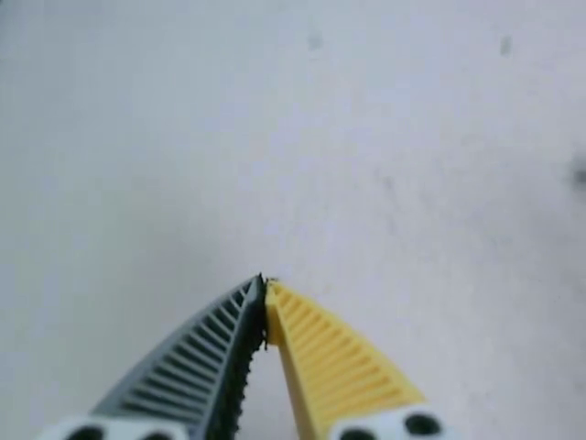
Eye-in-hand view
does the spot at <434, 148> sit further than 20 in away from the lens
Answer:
Nope
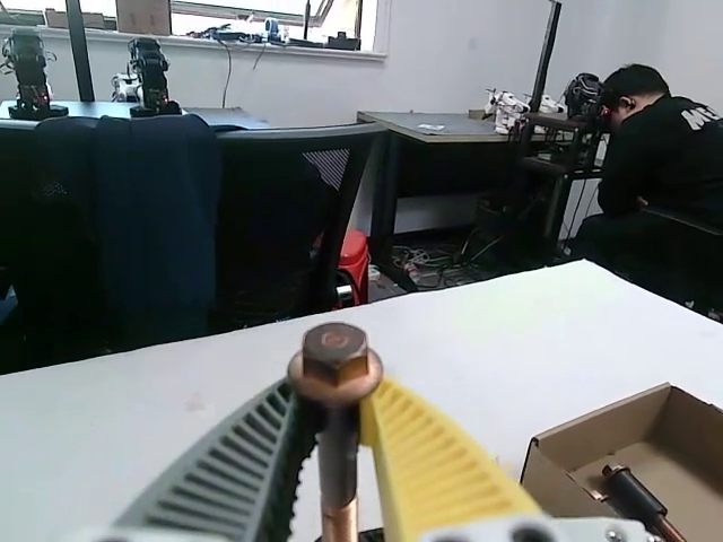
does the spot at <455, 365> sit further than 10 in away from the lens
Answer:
Yep
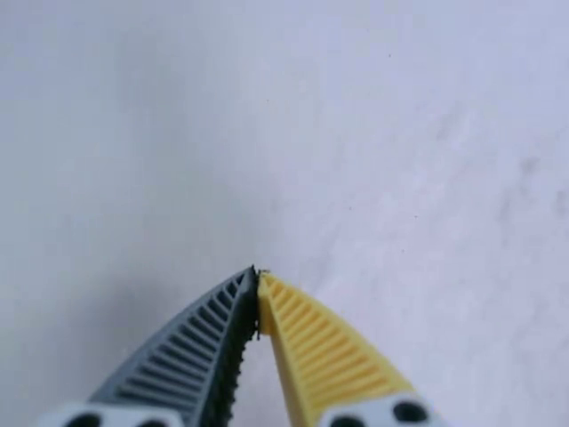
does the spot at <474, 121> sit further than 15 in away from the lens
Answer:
Nope
